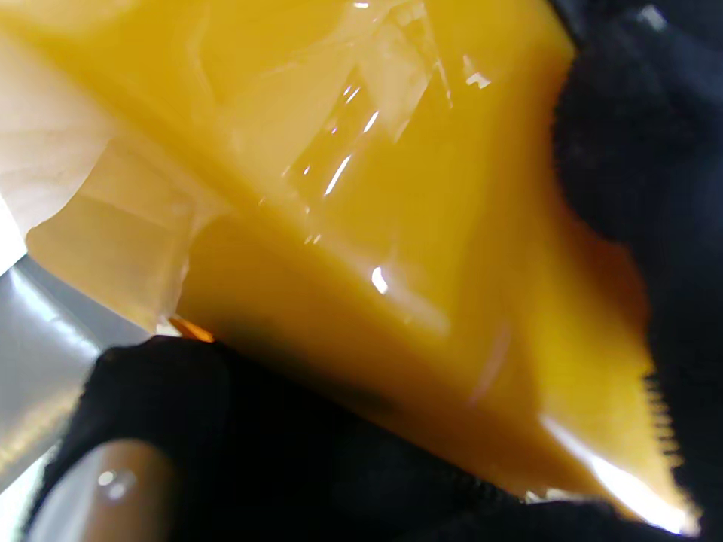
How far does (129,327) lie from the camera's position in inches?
18.11

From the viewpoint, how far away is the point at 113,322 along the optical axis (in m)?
0.457

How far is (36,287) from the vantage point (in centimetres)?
44.2

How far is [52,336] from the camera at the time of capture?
0.440 meters

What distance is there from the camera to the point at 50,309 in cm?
44.3

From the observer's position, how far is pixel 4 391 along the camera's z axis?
422mm

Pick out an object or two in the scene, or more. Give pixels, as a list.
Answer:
- crinkled clear film (376, 91)
